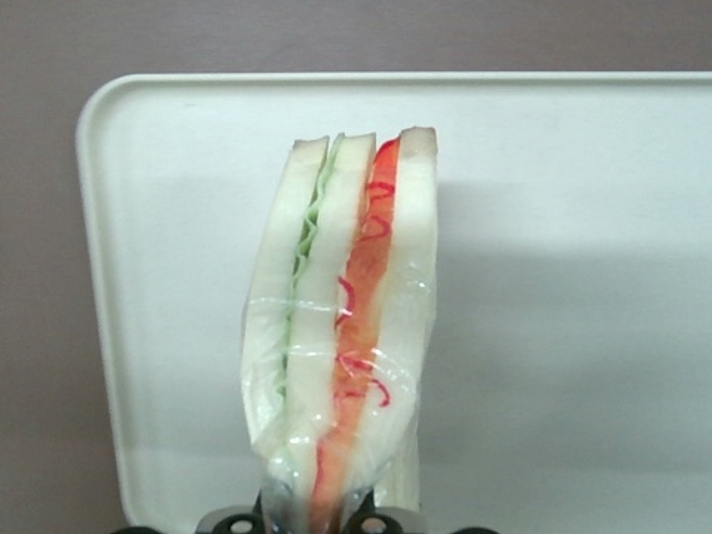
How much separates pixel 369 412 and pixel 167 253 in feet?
0.673

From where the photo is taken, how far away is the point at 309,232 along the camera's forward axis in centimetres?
16.2

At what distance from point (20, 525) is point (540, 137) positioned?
0.378m

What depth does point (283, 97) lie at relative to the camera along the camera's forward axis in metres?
0.284

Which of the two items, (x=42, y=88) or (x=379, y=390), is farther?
(x=42, y=88)

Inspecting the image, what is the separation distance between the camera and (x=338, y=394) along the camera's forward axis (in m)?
0.133

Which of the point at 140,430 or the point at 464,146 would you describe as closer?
the point at 464,146

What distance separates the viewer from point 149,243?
304 mm

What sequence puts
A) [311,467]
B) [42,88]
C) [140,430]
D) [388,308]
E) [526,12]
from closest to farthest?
1. [311,467]
2. [388,308]
3. [526,12]
4. [42,88]
5. [140,430]

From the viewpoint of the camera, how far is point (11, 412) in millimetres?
335

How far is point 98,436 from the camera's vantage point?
33.4 cm

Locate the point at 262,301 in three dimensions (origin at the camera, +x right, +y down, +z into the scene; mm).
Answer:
(-24, 9, 149)

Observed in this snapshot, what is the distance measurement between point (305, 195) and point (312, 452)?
78 mm

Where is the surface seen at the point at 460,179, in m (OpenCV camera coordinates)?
(0.051, -0.043, 0.284)

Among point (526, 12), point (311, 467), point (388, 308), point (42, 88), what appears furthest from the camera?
point (42, 88)

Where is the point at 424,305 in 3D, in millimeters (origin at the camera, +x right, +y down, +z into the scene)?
(17, 10, 146)

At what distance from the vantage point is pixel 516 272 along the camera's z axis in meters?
0.291

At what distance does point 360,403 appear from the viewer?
0.434 feet

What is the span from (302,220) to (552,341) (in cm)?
18.4

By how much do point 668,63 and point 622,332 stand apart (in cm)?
13.1

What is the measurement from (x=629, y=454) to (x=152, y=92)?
0.313 metres

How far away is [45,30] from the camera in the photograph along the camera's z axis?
288 millimetres
